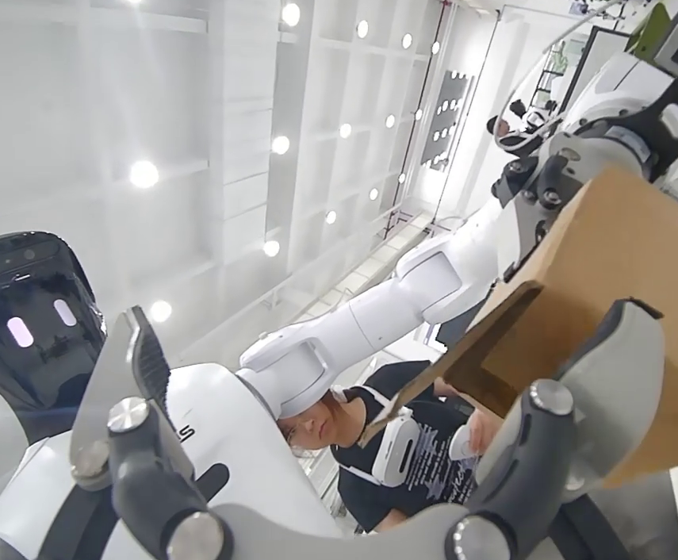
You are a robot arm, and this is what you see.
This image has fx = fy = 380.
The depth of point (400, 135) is 708.2 cm.
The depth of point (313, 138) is 529.9 cm.
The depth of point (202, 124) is 423.4 cm.
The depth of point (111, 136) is 354.5 cm.
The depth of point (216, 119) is 418.9 cm.
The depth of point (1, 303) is 43.4 cm.
